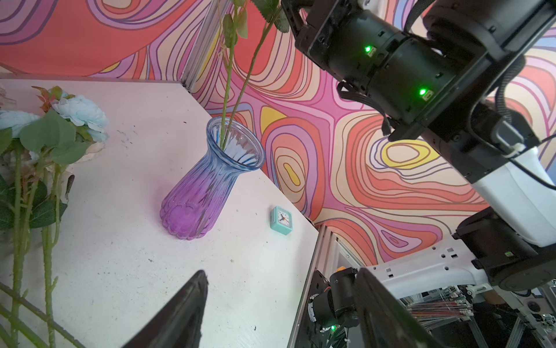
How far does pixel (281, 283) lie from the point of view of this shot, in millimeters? 460 mm.
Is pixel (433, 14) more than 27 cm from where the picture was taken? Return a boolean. False
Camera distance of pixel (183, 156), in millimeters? 506 mm.
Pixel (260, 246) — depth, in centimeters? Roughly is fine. 49 cm.
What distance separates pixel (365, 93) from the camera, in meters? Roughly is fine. 0.19 m.
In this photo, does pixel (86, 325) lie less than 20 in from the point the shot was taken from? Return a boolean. True
